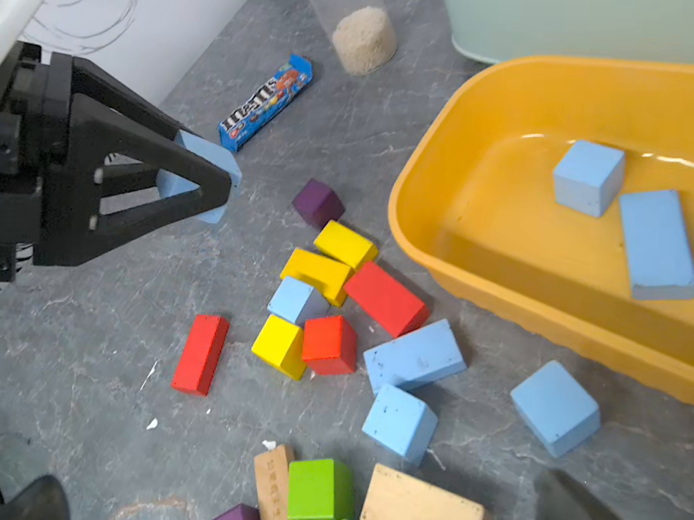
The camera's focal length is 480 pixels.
Looking across the image horizontally, which side of the green block at (321, 478) are the gripper fingers on?

left

Does a forward move of 6 cm leave the gripper's fingertips short of the green block at (321, 478)?

yes

